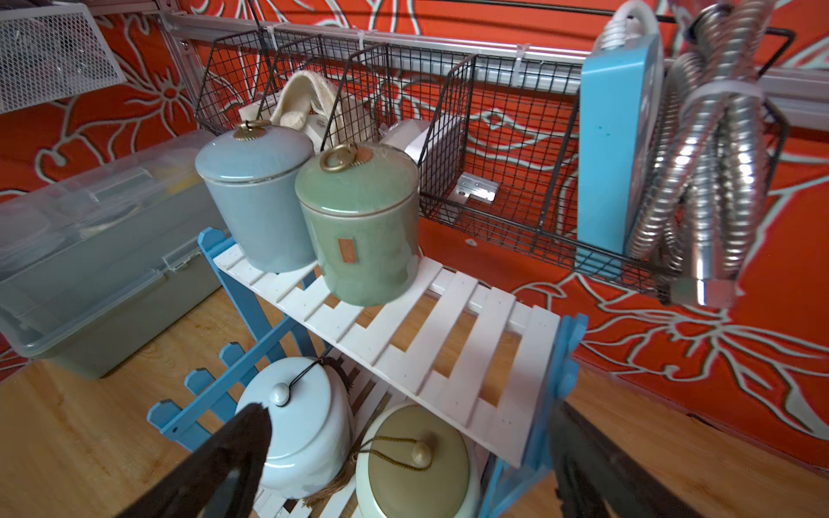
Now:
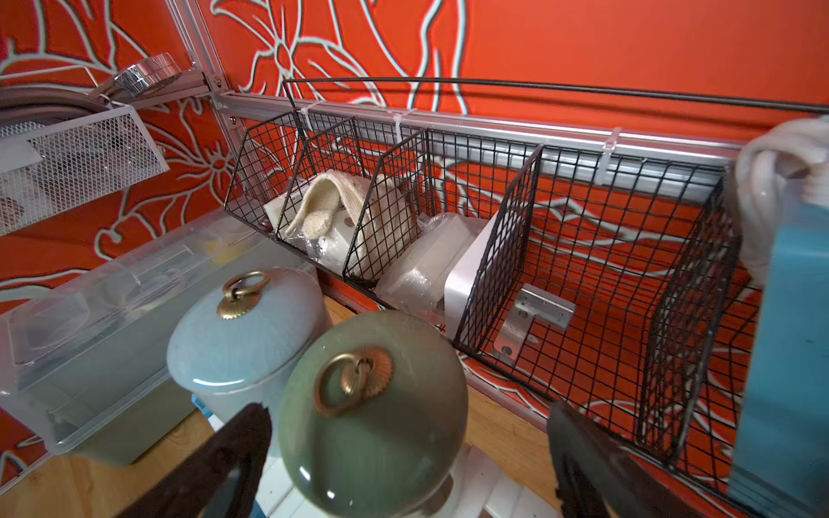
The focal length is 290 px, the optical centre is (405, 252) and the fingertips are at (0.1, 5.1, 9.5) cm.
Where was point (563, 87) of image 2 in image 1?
[493, 2]
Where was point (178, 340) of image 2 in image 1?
[206, 153]
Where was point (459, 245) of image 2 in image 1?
[413, 137]
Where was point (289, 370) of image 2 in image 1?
[292, 177]
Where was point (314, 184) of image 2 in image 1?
[290, 82]
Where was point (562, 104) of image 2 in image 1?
[492, 24]
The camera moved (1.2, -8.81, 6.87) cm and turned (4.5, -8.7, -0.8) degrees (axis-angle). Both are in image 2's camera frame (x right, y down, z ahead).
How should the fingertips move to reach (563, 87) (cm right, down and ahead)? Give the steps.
Match in image 1: (493, 2)
Lens distortion: small, but non-square pixels can throw off triangulation
Estimated depth ~ 24.3 cm
Right of the camera ~ 13.2 cm
Down from the camera ~ -12.9 cm
From the fingertips = (right, down, depth) - fingertips = (13.2, -12.9, 24.3) - (0.1, 5.1, 9.5) = (13.1, -18.0, 14.8) cm
Would closing now pinch that exact spot? no
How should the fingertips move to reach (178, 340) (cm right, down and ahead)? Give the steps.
Match in image 1: (206, 153)
Lens distortion: small, but non-square pixels can throw off triangulation
Estimated depth ~ 15.0 cm
Right of the camera ~ -11.7 cm
Down from the camera ~ 4.2 cm
From the fingertips = (right, down, depth) - fingertips = (-11.7, 4.2, 15.0) - (0.1, 5.1, 9.5) = (-11.8, -0.9, 5.5) cm
Would closing now pinch that exact spot? no
